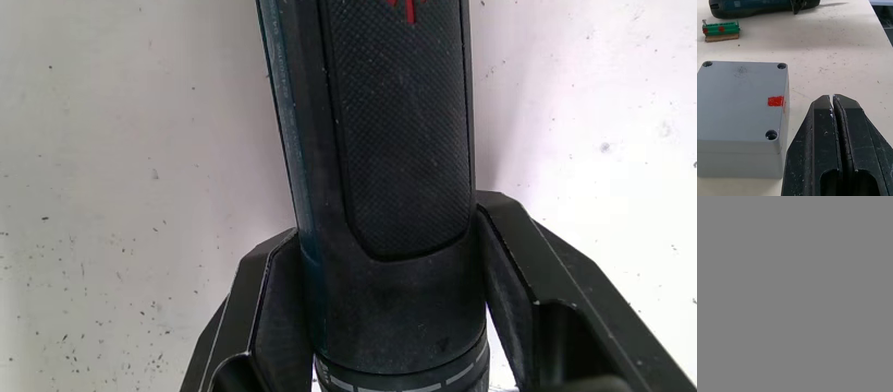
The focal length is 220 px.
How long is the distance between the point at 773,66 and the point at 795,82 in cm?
6.7

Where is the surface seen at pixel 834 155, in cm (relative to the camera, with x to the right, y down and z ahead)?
(1.1, 1.6, 6.3)

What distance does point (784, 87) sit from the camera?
0.164m

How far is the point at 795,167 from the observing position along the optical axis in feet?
0.206

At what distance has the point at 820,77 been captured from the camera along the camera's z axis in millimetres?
250

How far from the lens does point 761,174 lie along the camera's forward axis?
0.553 ft

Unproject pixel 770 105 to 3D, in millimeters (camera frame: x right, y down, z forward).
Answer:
(-17, 4, 152)

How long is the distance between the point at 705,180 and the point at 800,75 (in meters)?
0.138

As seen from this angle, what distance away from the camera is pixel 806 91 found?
9.25 inches

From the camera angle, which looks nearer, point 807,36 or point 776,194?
point 776,194

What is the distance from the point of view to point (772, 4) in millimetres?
327

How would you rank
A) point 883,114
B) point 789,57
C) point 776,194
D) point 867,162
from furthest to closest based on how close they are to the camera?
point 789,57
point 883,114
point 776,194
point 867,162

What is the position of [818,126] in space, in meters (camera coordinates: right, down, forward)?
(0.007, 0.009, 0.071)

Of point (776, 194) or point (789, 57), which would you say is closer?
point (776, 194)

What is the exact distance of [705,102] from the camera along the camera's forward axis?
0.154 metres

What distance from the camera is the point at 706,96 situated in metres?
0.158

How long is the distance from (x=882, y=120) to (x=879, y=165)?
0.162 meters

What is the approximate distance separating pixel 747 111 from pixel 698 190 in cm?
7.5

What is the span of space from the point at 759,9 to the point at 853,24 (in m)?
0.144

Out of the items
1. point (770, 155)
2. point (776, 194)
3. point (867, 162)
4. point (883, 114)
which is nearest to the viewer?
point (867, 162)

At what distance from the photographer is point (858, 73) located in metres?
0.256

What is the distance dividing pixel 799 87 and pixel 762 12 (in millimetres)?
162

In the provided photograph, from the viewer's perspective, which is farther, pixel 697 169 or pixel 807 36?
pixel 807 36
